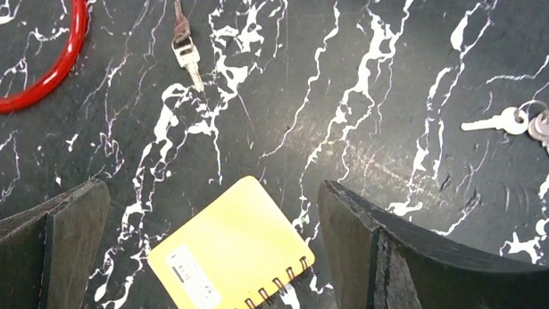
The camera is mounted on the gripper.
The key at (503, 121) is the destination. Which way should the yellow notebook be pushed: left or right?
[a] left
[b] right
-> b
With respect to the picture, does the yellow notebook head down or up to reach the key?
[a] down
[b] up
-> b
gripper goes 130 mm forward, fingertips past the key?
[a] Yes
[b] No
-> a
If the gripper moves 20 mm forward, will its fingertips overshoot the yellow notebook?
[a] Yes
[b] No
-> b
